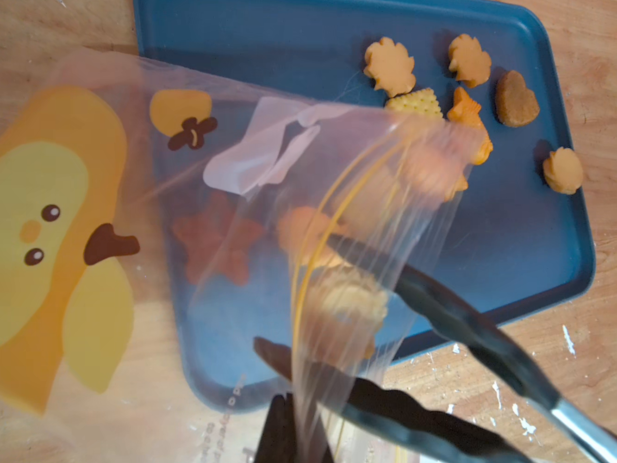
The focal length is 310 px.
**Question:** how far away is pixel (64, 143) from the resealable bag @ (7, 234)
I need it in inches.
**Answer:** 2.1 inches

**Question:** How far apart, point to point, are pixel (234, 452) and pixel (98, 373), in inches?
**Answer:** 3.6 inches

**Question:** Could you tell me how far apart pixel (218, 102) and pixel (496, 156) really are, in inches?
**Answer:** 9.7 inches

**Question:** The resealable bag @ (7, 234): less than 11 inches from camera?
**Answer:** yes

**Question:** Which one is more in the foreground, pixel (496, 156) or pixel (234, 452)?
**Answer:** pixel (234, 452)

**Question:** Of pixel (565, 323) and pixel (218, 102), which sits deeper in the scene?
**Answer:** pixel (565, 323)

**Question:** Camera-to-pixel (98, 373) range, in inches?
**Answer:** 6.7 inches

